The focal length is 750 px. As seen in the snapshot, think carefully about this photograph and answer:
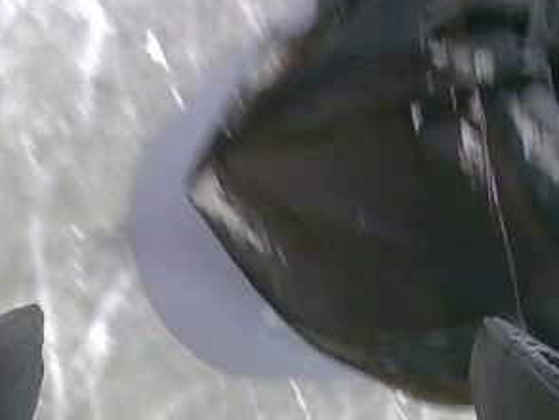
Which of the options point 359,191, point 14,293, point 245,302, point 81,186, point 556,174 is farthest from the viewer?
point 245,302

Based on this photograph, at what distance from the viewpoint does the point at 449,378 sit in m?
0.25

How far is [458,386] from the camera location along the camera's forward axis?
25.5cm

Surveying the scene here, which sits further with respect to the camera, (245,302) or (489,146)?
(245,302)

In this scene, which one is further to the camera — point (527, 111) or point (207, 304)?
point (207, 304)

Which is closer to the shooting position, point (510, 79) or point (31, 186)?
point (510, 79)

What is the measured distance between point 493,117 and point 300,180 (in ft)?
0.21

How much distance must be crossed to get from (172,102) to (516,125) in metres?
0.31

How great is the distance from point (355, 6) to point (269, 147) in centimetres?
5.1

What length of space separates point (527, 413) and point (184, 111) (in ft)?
1.32

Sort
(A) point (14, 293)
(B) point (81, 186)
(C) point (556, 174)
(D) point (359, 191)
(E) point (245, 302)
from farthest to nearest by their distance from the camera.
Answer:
(E) point (245, 302)
(B) point (81, 186)
(A) point (14, 293)
(D) point (359, 191)
(C) point (556, 174)

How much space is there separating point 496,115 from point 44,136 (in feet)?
0.96

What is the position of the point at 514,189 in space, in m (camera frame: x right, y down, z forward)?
(0.066, -0.006, 0.210)

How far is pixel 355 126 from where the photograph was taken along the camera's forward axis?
22.6 cm

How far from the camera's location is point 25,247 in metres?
0.40

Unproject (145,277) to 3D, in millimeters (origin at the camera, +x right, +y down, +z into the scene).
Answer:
(-79, 40, 442)

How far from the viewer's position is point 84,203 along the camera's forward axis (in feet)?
1.42

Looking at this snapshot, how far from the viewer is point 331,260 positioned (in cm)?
24.8

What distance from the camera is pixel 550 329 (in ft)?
0.74

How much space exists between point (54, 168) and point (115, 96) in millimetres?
65

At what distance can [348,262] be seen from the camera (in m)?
0.24

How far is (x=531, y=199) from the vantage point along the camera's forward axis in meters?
0.21

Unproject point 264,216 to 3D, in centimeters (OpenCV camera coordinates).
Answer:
(-0.5, 0.2, 25.4)
